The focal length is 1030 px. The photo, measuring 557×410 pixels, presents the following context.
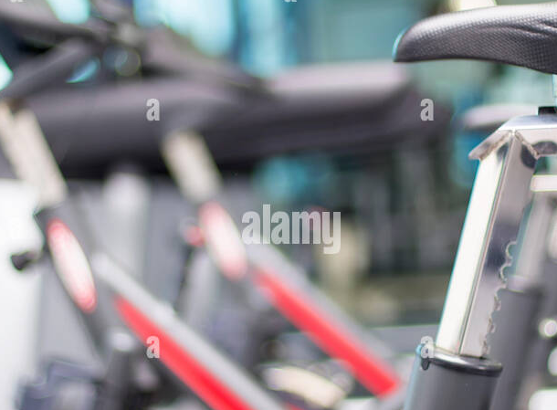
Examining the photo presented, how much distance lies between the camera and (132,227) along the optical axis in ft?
10.6

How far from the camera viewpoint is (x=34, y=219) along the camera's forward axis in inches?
88.0

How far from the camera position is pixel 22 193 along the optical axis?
2.89m

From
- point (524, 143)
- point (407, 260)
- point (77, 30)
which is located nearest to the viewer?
point (524, 143)

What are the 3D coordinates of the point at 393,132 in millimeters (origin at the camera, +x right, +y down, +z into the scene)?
(328, -206, 2967)

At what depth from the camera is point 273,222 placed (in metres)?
5.89

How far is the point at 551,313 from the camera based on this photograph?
2253 mm

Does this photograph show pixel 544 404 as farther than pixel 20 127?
Yes

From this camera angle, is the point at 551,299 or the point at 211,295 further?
the point at 211,295

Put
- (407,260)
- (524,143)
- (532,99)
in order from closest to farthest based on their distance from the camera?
(524,143)
(532,99)
(407,260)

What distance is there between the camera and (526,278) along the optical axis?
6.81ft

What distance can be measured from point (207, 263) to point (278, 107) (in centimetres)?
104

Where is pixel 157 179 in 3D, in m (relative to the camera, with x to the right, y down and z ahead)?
(-0.39, -0.08, 3.32)

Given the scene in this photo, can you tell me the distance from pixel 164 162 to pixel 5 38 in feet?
3.01

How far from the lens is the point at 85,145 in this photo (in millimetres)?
3013

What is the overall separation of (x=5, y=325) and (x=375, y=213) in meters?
7.53

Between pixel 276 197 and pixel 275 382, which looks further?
pixel 276 197

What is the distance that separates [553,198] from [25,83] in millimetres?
1119

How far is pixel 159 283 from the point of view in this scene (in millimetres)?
3234

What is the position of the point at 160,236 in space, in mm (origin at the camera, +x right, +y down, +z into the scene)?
(-397, 108, 3466)

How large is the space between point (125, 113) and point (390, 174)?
7.30 metres

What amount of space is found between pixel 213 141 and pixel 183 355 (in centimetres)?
109

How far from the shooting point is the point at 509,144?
121cm
